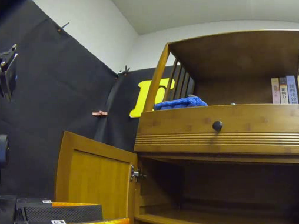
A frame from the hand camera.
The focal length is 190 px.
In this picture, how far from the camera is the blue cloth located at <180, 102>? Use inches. Somewhere near 24.8 in.
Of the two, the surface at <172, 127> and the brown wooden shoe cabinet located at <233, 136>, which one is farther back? The surface at <172, 127> is further away.
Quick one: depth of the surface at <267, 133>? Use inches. I'd say 15.0 in.
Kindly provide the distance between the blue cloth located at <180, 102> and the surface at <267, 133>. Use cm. Around 31.6 cm.
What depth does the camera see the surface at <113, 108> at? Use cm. Maybe 131.4 cm.
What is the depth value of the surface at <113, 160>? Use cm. Roughly 50.3 cm from the viewpoint.
